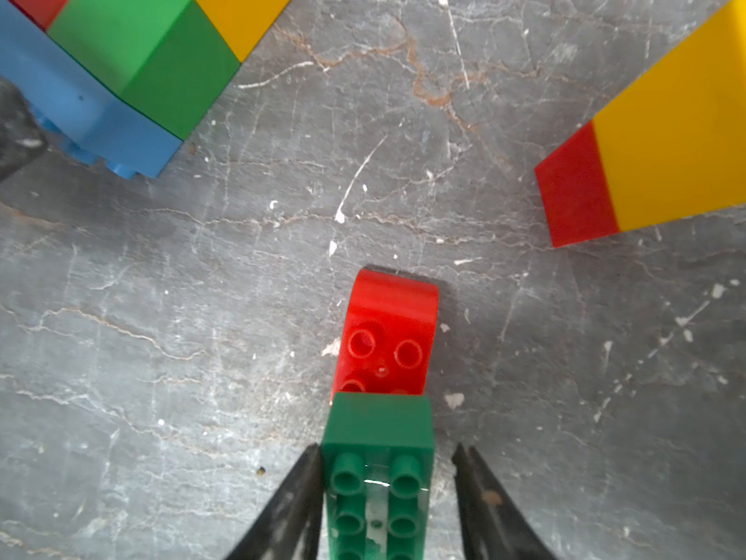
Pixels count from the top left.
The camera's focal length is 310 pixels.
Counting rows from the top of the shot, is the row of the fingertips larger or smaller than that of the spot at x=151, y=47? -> larger
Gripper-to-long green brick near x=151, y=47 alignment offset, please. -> left 78 mm, up 105 mm
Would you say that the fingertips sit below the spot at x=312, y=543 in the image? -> no
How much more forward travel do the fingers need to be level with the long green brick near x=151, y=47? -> 57 mm
